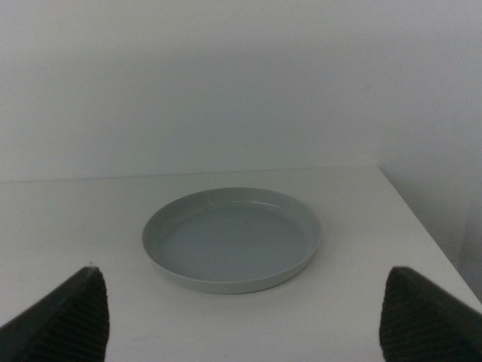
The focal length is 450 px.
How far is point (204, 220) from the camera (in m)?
0.525
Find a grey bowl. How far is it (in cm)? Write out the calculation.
Location: (231, 237)
Opposite edges: (143, 240), (319, 240)
Span in the image = 319 − 143 = 176 px
True span ≈ 18.3 cm
Distance = focal length × true span / span in the image = 450 × 18.3 / 176 = 46.8 cm
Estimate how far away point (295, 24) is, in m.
0.569
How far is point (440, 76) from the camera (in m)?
0.598
